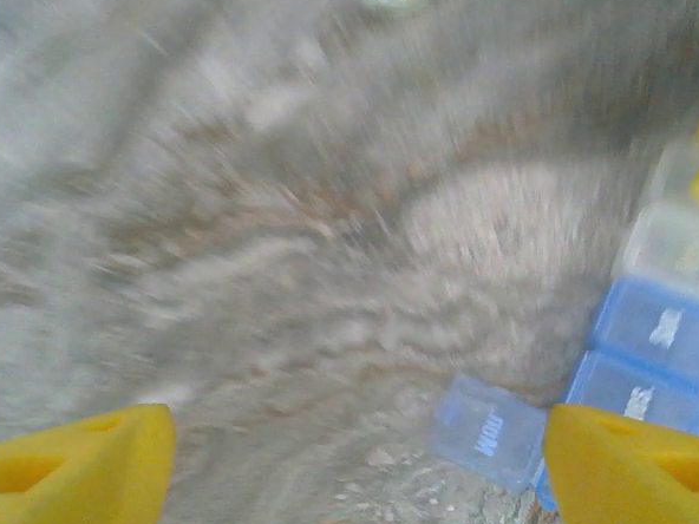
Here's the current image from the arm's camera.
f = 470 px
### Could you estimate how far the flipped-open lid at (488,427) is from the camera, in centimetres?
The depth is 18.2 cm.

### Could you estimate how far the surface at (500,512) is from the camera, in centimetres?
The depth is 17.5 cm.

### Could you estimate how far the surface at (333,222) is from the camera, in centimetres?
The depth is 21.7 cm.

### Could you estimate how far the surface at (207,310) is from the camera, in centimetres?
The depth is 21.9 cm.

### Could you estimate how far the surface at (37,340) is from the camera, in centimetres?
The depth is 23.4 cm.

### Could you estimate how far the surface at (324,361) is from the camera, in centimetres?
The depth is 20.2 cm.

